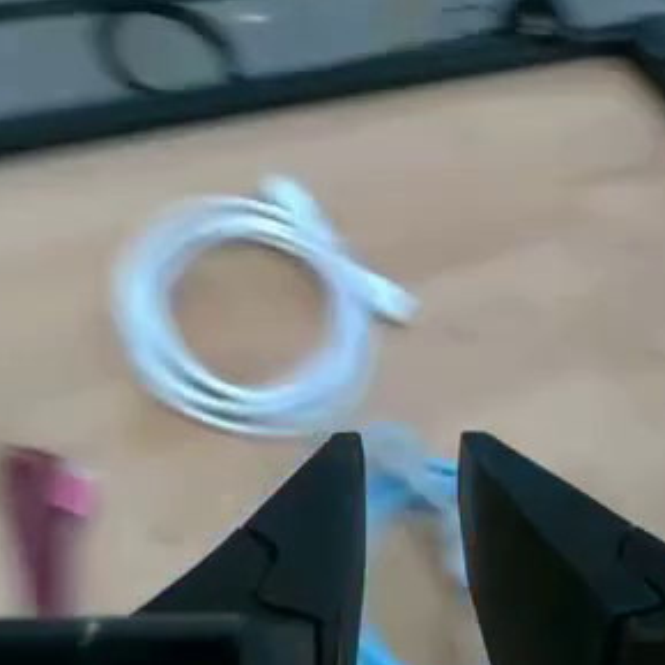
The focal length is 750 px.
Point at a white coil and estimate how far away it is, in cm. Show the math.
Position in the image: (251, 320)
Edges: (158, 221), (349, 412)
Apparent size = √((349 - 158)² + (412 - 221)²) = 270 px
Actual size ≈ 16.4 cm
Depth = focal length × actual size / apparent size = 750 × 16.4 / 270 = 45.6 cm
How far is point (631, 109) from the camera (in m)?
0.638
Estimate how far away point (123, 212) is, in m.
0.452
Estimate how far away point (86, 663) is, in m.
0.036
